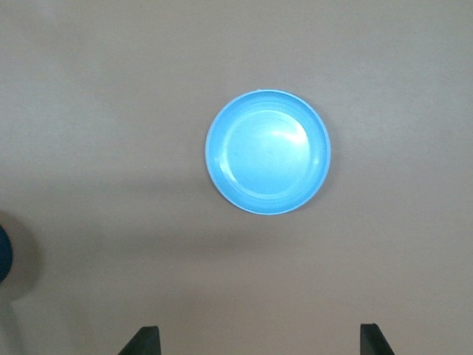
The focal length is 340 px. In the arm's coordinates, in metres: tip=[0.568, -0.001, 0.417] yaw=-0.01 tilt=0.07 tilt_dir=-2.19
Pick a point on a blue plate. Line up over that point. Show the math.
Blue plate: pixel (268, 148)
Going straight down, the gripper lands at: (283, 201)
Error right in the image ≈ -0.023 m
Error up in the image ≈ 0.087 m
Image right, in the arm's axes = (cos(yaw), sin(yaw)) = (cos(-0.01), sin(-0.01)) = (1.000, -0.010)
Image up, in the arm's axes = (-sin(yaw), cos(yaw)) = (0.010, 1.000)
Move = error right * image right + error up * image up = -0.023 * (1.000, -0.010) + 0.087 * (0.010, 1.000) = (-0.022, 0.087) m
Goal = tip + move = (0.568, -0.001) + (-0.022, 0.087) = (0.546, 0.086) m
Length of the move = sqrt((-0.022)^2 + 0.087^2) = 0.090 m
Lined up before the move (within 0.02 m)? 0.090 >= 0.02, so no
